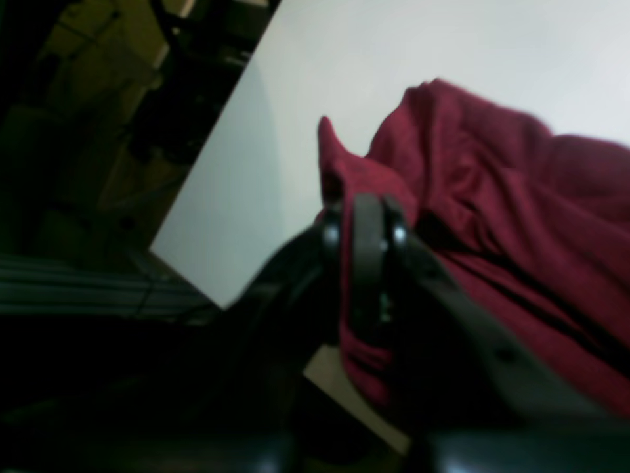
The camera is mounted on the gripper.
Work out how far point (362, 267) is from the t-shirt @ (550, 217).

about 13cm

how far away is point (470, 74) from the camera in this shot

about 23cm

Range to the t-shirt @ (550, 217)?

about 17cm

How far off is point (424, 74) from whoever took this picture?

about 25cm

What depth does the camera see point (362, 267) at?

about 10cm

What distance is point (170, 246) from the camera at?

about 33cm

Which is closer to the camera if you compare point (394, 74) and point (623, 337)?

point (623, 337)

